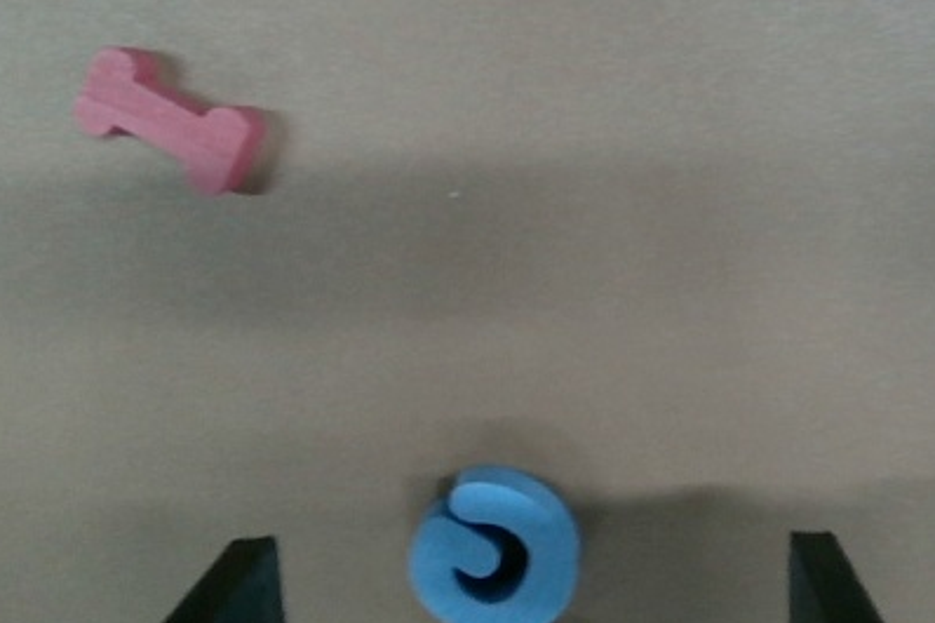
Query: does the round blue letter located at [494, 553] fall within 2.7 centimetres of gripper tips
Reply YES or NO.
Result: YES
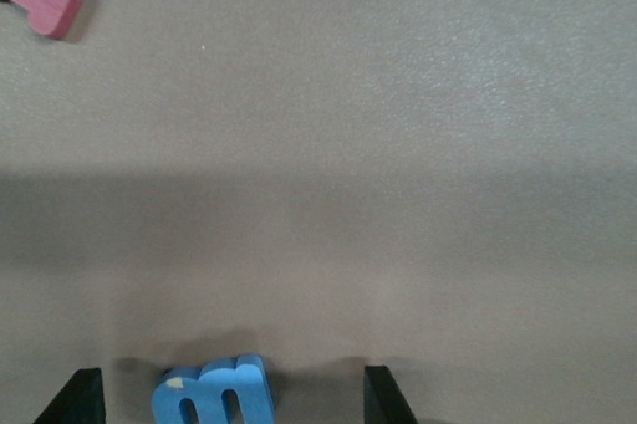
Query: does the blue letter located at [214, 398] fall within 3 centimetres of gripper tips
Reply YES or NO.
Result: YES
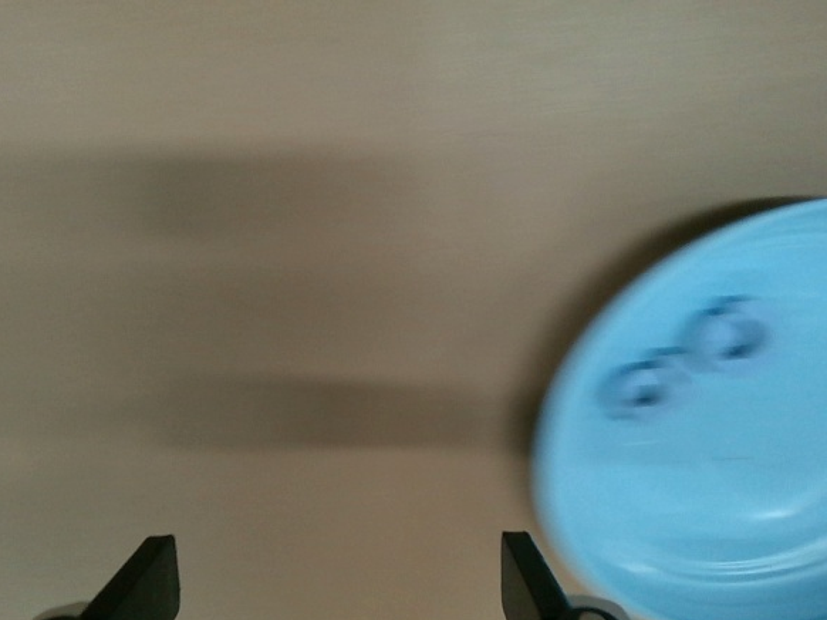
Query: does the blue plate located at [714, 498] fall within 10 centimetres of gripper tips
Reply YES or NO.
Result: NO
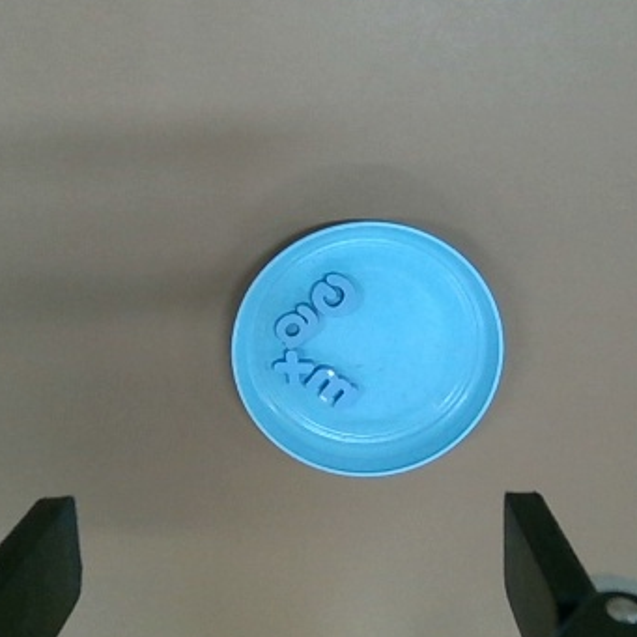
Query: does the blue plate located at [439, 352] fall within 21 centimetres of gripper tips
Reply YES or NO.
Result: NO
